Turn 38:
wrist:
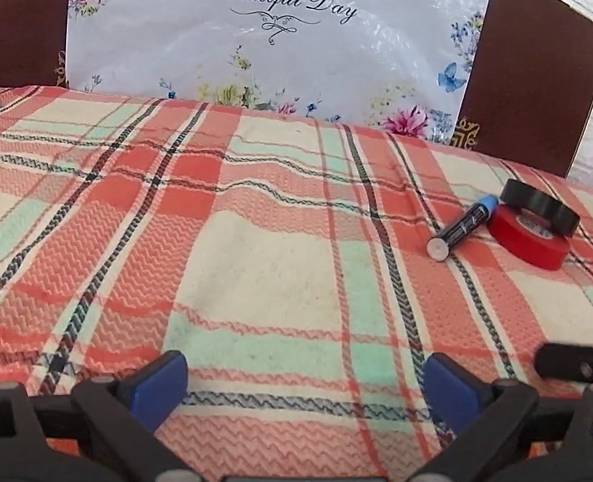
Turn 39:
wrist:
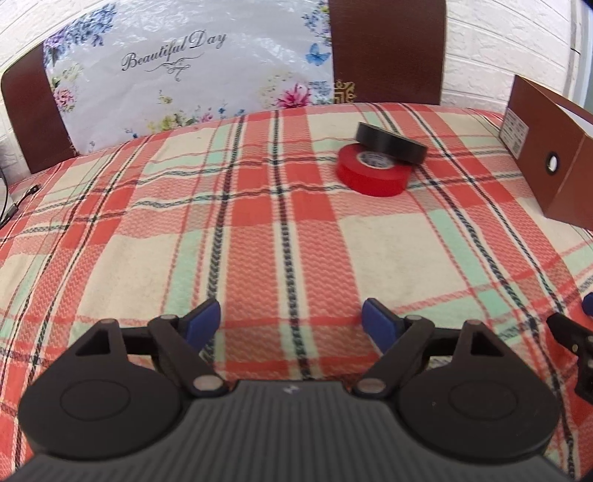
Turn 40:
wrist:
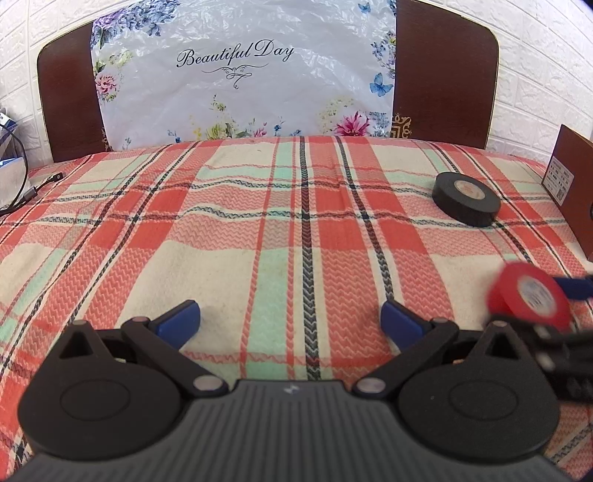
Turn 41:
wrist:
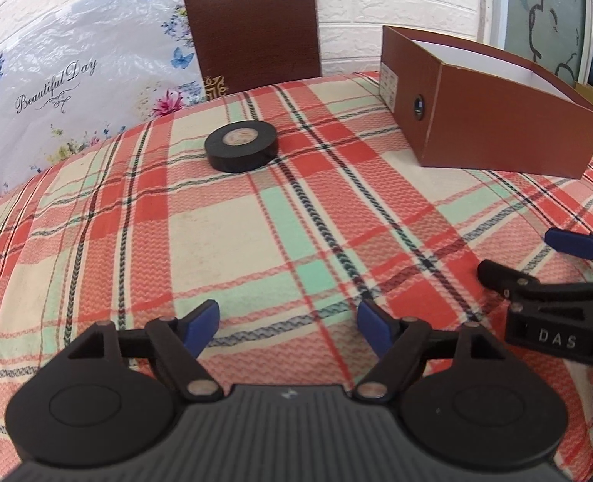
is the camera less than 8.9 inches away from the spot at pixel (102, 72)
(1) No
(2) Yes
(1) No
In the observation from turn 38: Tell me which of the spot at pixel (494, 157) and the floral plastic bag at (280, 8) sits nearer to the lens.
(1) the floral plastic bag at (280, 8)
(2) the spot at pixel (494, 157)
(1) the floral plastic bag at (280, 8)
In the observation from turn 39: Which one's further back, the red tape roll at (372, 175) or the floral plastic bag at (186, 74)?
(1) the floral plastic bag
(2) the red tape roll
(1) the floral plastic bag
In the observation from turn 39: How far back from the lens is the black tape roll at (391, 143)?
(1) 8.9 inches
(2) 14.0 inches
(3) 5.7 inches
(1) 8.9 inches
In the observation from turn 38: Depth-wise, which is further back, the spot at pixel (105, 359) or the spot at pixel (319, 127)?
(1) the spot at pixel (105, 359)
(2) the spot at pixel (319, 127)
(2) the spot at pixel (319, 127)
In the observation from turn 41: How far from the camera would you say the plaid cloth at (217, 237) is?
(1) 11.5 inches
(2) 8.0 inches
(2) 8.0 inches
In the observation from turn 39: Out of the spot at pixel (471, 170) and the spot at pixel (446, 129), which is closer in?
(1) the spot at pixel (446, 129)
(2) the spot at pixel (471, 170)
(2) the spot at pixel (471, 170)
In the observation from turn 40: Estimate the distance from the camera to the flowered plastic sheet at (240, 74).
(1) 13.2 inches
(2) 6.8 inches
(1) 13.2 inches
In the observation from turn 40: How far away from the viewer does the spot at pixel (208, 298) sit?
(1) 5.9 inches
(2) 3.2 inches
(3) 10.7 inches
(1) 5.9 inches
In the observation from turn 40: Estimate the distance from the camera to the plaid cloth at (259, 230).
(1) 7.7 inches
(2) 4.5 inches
(1) 7.7 inches
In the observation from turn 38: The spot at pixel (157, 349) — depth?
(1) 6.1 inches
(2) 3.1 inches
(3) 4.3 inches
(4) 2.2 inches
(1) 6.1 inches
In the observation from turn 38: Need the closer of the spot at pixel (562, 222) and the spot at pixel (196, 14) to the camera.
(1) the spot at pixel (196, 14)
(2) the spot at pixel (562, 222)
(2) the spot at pixel (562, 222)
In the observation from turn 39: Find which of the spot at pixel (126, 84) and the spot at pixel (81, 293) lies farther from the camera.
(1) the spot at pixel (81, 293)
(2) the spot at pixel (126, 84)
(2) the spot at pixel (126, 84)
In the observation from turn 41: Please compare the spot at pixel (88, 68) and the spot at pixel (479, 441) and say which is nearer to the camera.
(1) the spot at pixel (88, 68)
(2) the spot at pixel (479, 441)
(2) the spot at pixel (479, 441)
